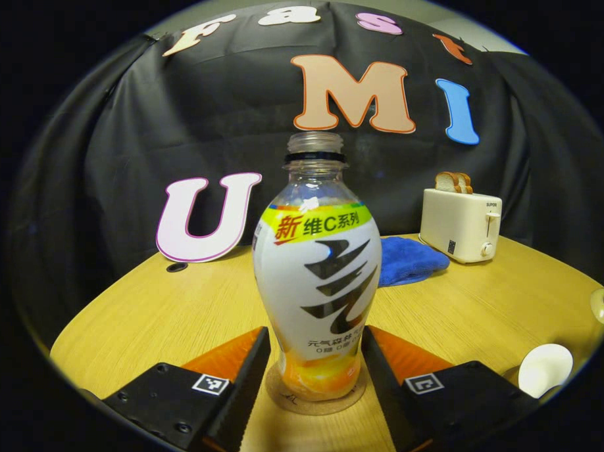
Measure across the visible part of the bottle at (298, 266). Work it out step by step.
True size ≈ 5.5 cm
Opposite edges: (254, 266), (380, 266)
Apparent size = 380 - 254 = 126 px
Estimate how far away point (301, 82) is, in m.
0.481
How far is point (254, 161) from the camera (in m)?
0.554
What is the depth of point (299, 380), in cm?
11.4
